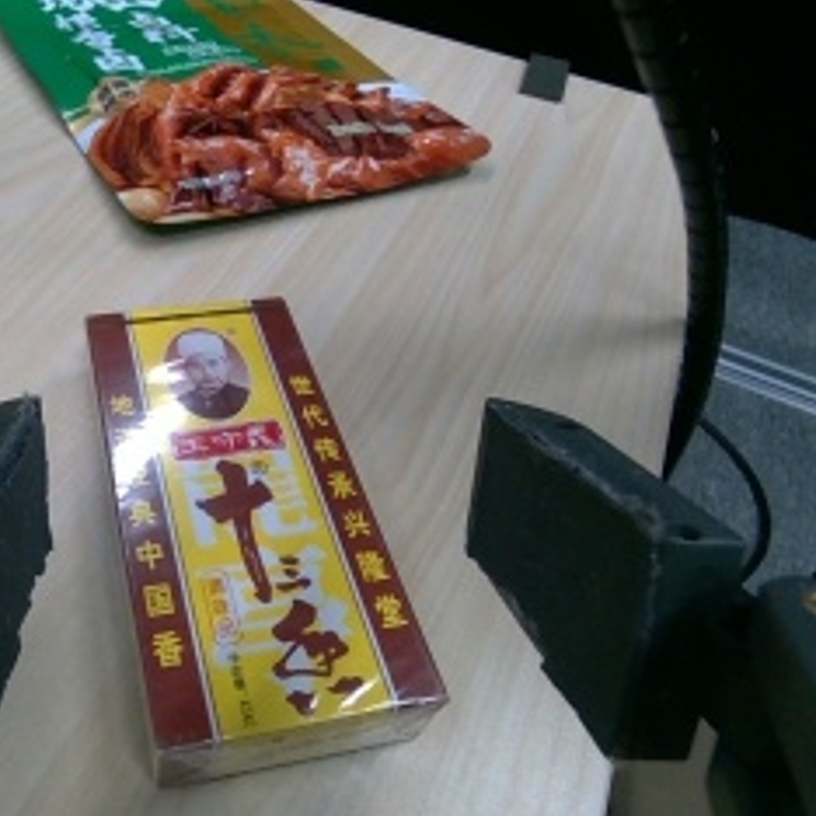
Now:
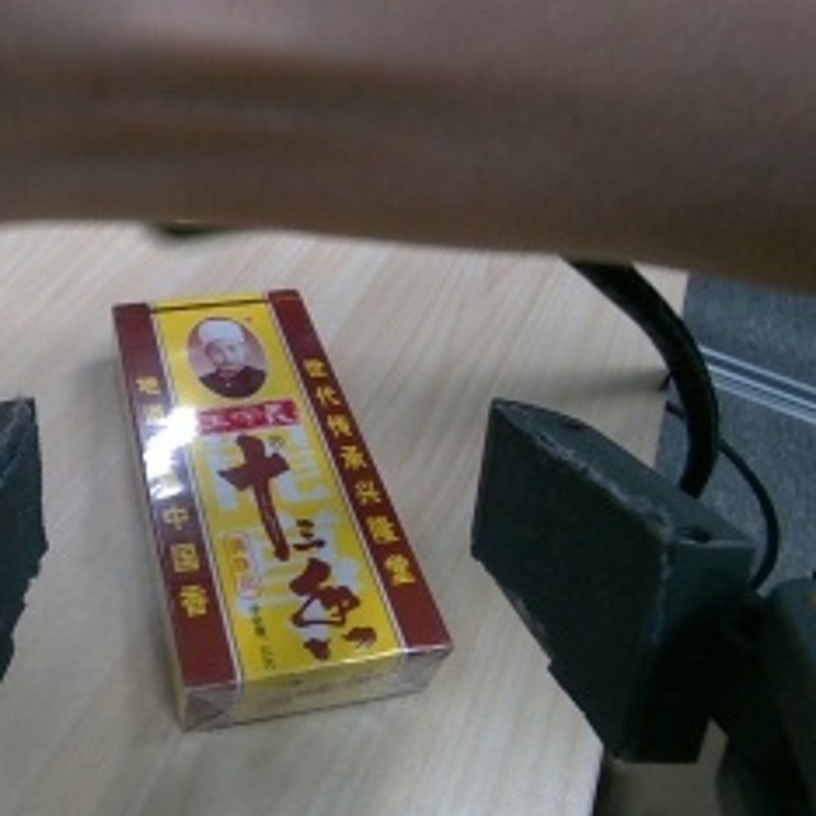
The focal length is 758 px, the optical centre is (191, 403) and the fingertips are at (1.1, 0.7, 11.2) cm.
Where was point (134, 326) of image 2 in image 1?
[107, 338]
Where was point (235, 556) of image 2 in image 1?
[213, 597]
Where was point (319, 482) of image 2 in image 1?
[304, 513]
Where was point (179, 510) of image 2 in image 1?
[153, 546]
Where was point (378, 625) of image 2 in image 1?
[367, 675]
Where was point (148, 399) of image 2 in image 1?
[121, 421]
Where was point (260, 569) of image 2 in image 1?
[240, 613]
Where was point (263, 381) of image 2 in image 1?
[245, 400]
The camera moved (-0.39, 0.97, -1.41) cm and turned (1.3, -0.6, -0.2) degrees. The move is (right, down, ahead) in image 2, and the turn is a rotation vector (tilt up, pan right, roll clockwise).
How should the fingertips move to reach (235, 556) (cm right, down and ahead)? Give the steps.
In image 1: (213, 597)
Lens distortion: small
Without the rotation = (213, 597) rotated by (-1.3, 0.6, 0.2) degrees = (220, 616)
Disparity in y = 616 − 556 = 60 px
Pixels from centre = 616 − 403 = 213 px
Depth = (focal length × move down − pixels from centre × move ahead) / disparity = (758 × 0.97 − 213 × (-1.41)) / 60 = (735.26 − (-300.33)) / 60 = 1035.59 / 60 = 17.3 cm
Right of the camera = (x − centre x) × depth / focal length = (235 − 191) × 17.3 / 758 = 1.0 cm
Down from the camera = (y − centre y) × depth / focal length = (556 − 403) × 17.3 / 758 = 3.5 cm
From the fingertips = (right, down, depth) − fingertips = (1.0, 3.5, 17.3) − (1.1, 0.7, 11.2) = (-0.1, 2.8, 6.1) cm
Between the fingers? no
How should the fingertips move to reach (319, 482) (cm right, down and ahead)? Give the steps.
In image 1: (304, 513)
Lens distortion: small
Without the rotation = (304, 513) rotated by (-1.3, 0.6, 0.2) degrees = (312, 531)
Disparity in y = 531 − 482 = 49 px
Pixels from centre = 531 − 403 = 128 px
Depth = (focal length × move down − pixels from centre × move ahead) / disparity = (758 × 0.97 − 128 × (-1.41)) / 49 = (735.26 − (-180.48)) / 49 = 915.74 / 49 = 18.7 cm
Right of the camera = (x − centre x) × depth / focal length = (319 − 191) × 18.7 / 758 = 3.2 cm
Down from the camera = (y − centre y) × depth / focal length = (482 − 403) × 18.7 / 758 = 1.9 cm
From the fingertips = (right, down, depth) − fingertips = (3.2, 1.9, 18.7) − (1.1, 0.7, 11.2) = (2.1, 1.2, 7.5) cm
Between the fingers? no
